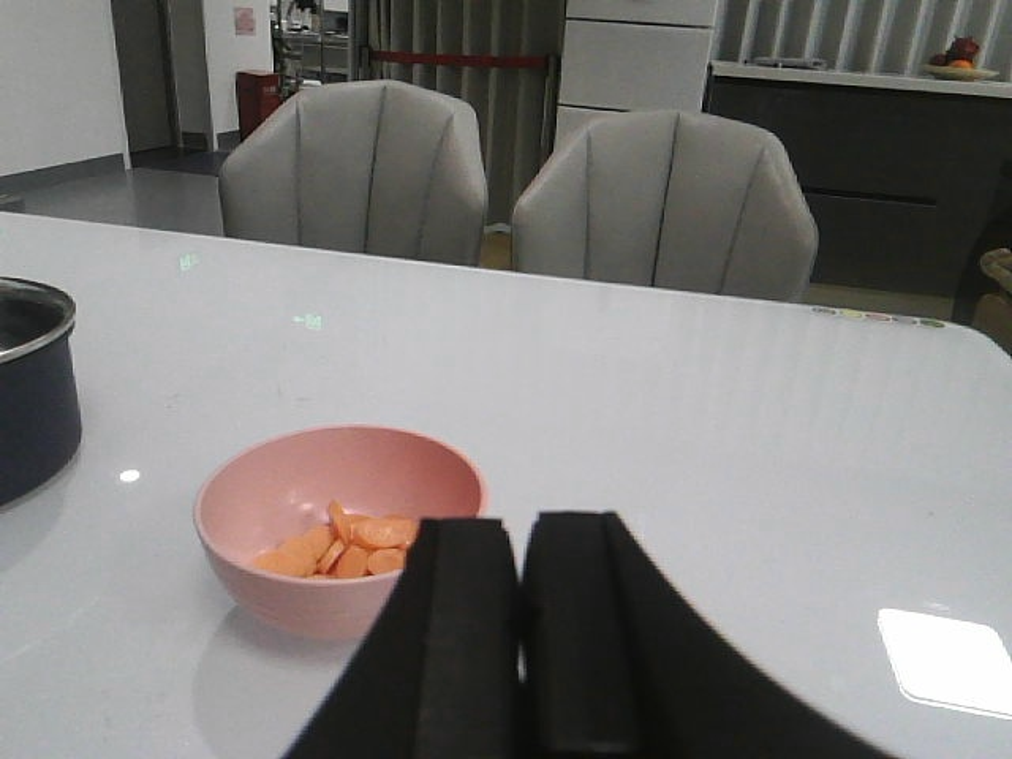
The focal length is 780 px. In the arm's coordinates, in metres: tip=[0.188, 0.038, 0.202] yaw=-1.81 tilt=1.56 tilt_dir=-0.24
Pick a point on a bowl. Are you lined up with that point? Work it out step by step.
Bowl: at (275, 490)
Going straight down, the gripper lands at: (520, 575)
Error right in the picture ≈ -0.124 m
Error up in the picture ≈ 0.268 m
Picture right, in the arm's axes = (cos(yaw), sin(yaw)) = (cos(-1.81), sin(-1.81)) = (-0.237, -0.972)
Picture up, in the arm's axes = (-sin(yaw), cos(yaw)) = (0.972, -0.237)
Move = error right × picture right + error up × picture up = -0.124 × (-0.237, -0.972) + 0.268 × (0.972, -0.237) = (0.290, 0.057) m
New position = tip + move = (0.188, 0.038) + (0.290, 0.057) = (0.478, 0.095) m
Length of the move = √(0.290² + 0.057²) = 0.296 m
Lined up (within 0.02 m)? 0.296 ≥ 0.02, so no
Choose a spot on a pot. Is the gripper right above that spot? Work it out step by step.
Pot: at (40, 415)
Going straight down, the gripper lands at: (520, 575)
Error right in the picture ≈ -0.266 m
Error up in the picture ≈ 0.306 m
Picture right, in the arm's axes = (cos(yaw), sin(yaw)) = (cos(-1.81), sin(-1.81)) = (-0.237, -0.972)
Picture up, in the arm's axes = (-sin(yaw), cos(yaw)) = (0.972, -0.237)
Move = error right × picture right + error up × picture up = -0.266 × (-0.237, -0.972) + 0.306 × (0.972, -0.237) = (0.360, 0.186) m
New position = tip + move = (0.188, 0.038) + (0.360, 0.186) = (0.548, 0.224) m
Length of the move = √(0.360² + 0.186²) = 0.405 m
Lined up (within 0.02 m)? 0.405 ≥ 0.02, so no
